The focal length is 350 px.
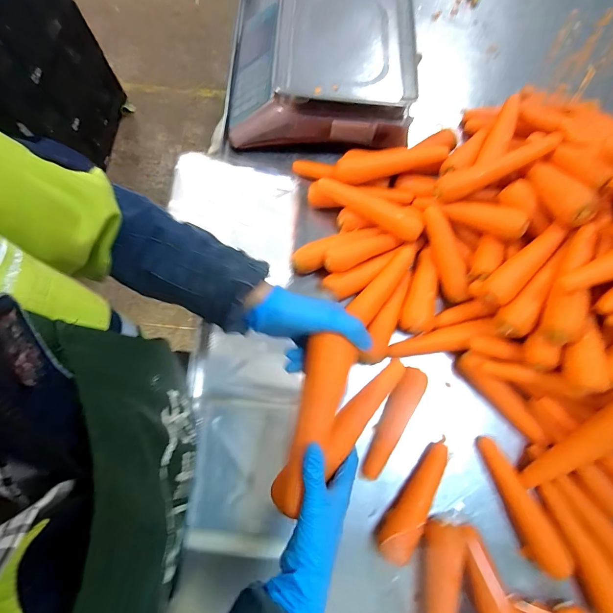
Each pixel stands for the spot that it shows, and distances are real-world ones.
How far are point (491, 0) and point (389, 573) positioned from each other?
3.916 ft

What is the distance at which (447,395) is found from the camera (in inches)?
22.03

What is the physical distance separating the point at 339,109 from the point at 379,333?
379 millimetres

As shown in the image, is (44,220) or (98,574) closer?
(98,574)

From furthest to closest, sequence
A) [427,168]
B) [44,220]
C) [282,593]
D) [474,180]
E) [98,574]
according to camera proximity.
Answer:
[427,168] → [474,180] → [282,593] → [44,220] → [98,574]

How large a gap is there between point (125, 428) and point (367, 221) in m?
0.483

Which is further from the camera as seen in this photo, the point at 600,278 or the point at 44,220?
the point at 600,278

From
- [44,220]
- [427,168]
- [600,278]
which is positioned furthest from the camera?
[427,168]

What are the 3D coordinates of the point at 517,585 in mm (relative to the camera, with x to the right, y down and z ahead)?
(288, 380, 476)

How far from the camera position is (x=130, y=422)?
9.30 inches

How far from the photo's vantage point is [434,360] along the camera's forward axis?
0.581 m

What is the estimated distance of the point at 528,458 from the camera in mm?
525

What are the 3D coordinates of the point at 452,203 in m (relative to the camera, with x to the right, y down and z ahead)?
(0.234, -0.165, 0.560)

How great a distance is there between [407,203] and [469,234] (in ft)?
0.378

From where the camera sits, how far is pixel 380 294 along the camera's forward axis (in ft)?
1.843

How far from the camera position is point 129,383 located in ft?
0.827

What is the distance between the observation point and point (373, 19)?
641mm

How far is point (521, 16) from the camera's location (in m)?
0.800

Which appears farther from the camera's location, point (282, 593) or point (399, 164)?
point (399, 164)

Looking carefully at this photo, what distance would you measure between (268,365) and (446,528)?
330 millimetres

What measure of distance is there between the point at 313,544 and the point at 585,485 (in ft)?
1.413

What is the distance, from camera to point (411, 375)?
1.700ft

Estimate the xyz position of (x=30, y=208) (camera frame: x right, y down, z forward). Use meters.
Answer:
(-0.198, -0.070, 0.250)
